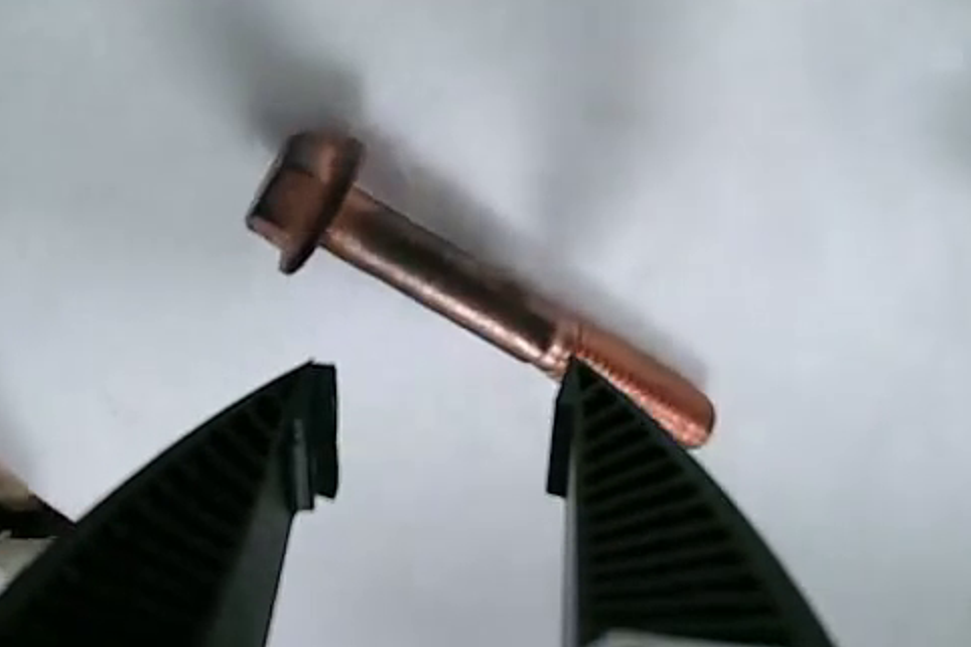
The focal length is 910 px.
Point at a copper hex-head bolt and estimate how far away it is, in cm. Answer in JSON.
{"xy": [309, 204], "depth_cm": 13.7}
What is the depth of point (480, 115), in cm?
12.9
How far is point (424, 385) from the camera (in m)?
0.160
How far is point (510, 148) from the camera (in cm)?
13.0
